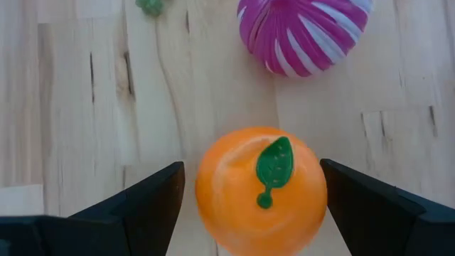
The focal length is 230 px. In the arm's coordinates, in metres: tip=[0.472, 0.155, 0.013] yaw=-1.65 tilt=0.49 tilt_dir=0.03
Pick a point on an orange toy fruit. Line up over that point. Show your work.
Orange toy fruit: pixel (261, 188)
Where the gripper would land: (250, 170)
Offset right in the image ≈ 0.002 m
Offset up in the image ≈ -0.006 m
Image right, in the arm's axes = (cos(yaw), sin(yaw)) = (cos(-1.65), sin(-1.65)) = (-0.079, -0.997)
Image up, in the arm's axes = (-sin(yaw), cos(yaw)) = (0.997, -0.079)
Move = offset right × image right + offset up × image up = 0.002 × (-0.079, -0.997) + (-0.006) × (0.997, -0.079) = (-0.006, -0.002) m
Goal = tip + move = (0.472, 0.155) + (-0.006, -0.002) = (0.466, 0.153) m
Length of the move = √((-0.006)² + (-0.002)²) = 0.006 m
Lined up already (within 0.02 m)? 0.006 < 0.02, so yes
